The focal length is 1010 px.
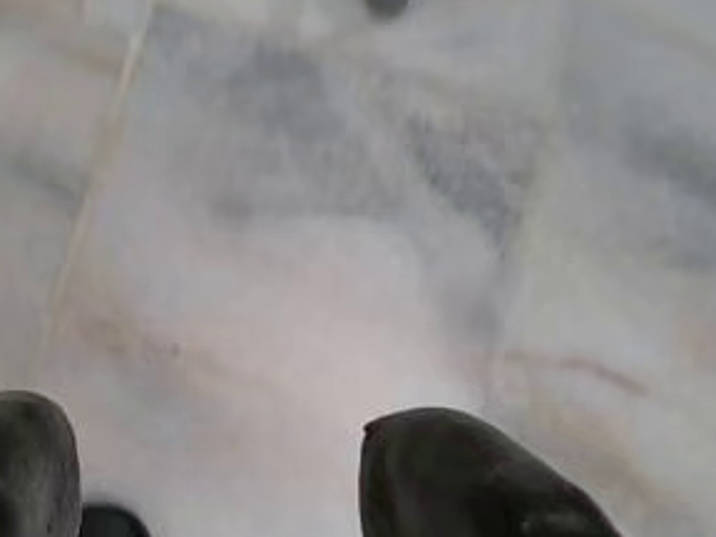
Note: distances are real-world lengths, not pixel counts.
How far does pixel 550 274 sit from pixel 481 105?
0.119 m

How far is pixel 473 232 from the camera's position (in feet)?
2.207

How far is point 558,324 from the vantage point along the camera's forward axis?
2.217 feet

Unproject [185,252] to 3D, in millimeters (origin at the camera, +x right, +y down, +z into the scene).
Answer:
(-110, -10, 630)

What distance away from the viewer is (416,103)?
678mm

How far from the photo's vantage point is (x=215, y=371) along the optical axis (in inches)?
24.48

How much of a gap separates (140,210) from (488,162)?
227mm

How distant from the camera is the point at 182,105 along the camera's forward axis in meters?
0.645

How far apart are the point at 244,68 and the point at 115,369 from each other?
0.211m

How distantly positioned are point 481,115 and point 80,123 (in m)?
0.259

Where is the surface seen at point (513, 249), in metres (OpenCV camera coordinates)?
(0.097, -0.010, 0.677)

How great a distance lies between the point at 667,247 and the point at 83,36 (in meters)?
0.403

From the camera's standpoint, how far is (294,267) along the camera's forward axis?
64.4cm

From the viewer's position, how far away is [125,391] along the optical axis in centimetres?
60.7

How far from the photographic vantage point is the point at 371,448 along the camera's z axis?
0.327ft

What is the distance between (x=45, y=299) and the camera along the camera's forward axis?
605mm

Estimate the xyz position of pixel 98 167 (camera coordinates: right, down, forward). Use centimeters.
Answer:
(-16.4, -6.4, 62.6)

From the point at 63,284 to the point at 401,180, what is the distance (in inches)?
8.92
